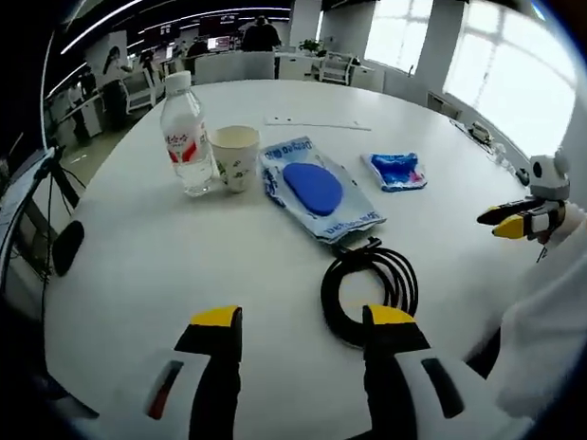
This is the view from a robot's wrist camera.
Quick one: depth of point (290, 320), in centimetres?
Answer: 18.1 centimetres
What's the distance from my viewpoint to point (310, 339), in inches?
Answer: 6.7 inches
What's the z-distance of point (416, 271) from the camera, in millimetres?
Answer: 224 millimetres
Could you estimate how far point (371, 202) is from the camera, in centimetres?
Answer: 29.9 centimetres
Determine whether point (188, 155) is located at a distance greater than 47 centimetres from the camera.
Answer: No
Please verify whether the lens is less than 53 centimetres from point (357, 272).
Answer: Yes
